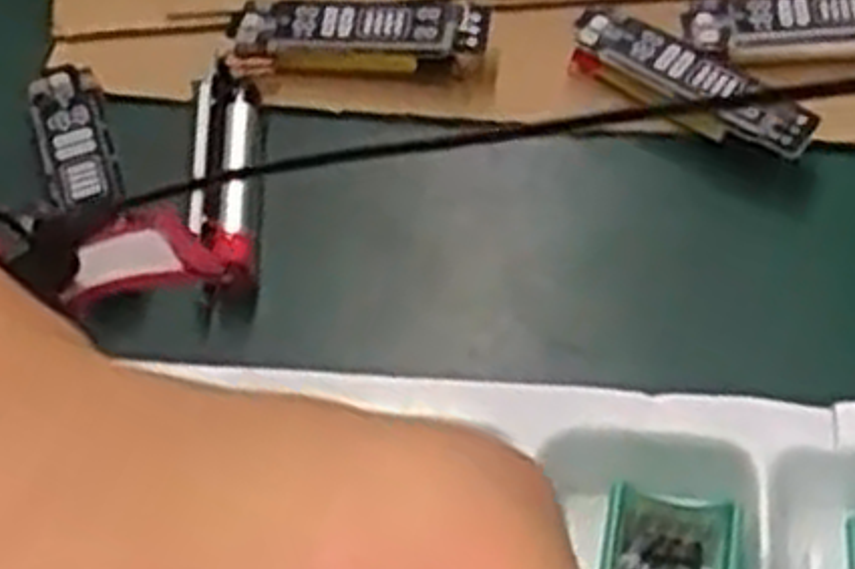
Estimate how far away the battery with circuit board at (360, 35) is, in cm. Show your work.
Opposite edges: (228, 35), (490, 35)
Physical span ≈ 7.0 cm
Span in the image = 490 - 228 = 262 px
Focal length ≈ 1490 px
Distance = focal length × physical span / span in the image = 1490 × 7.0 / 262 = 39.8 cm
